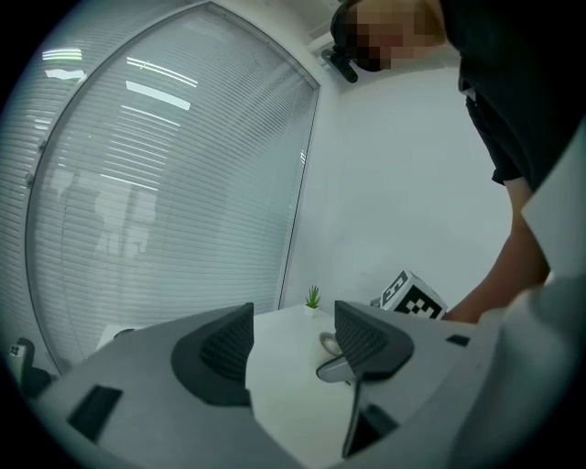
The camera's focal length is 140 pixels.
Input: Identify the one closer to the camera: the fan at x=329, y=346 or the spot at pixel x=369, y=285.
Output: The fan at x=329, y=346.
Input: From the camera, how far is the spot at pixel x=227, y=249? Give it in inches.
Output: 20.8 inches.
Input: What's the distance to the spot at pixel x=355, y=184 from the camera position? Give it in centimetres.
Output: 65.0 centimetres.
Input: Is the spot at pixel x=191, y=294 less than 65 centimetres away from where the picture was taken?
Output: Yep.
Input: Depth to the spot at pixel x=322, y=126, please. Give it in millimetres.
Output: 802 millimetres.
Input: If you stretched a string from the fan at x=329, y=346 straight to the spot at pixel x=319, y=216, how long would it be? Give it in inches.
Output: 23.1 inches.
